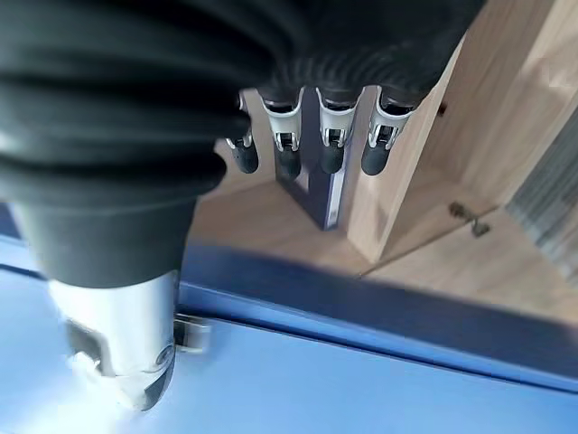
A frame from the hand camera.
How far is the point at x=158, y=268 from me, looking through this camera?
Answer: about 10.5 centimetres
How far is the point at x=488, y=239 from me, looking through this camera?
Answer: about 66.1 centimetres
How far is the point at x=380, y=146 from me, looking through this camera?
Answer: about 15.4 centimetres
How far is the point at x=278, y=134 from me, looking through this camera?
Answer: about 16.1 centimetres
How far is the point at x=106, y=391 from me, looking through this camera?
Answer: about 12.7 centimetres
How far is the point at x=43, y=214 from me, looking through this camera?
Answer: about 7.1 centimetres
